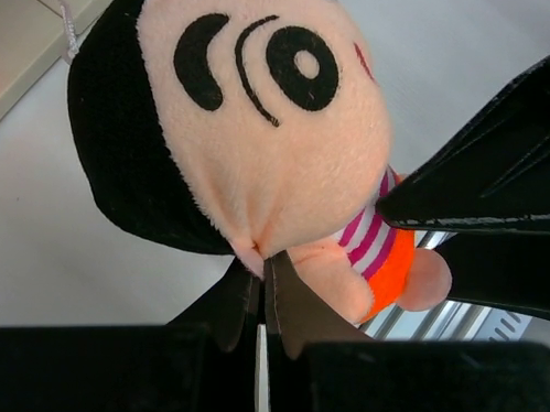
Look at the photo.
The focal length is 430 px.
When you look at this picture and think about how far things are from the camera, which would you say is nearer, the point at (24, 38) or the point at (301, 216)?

point at (301, 216)

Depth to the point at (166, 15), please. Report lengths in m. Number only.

0.107

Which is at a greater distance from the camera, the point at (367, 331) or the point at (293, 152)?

point at (367, 331)

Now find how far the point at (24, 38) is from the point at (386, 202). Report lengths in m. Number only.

0.341

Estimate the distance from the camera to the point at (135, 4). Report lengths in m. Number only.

0.111

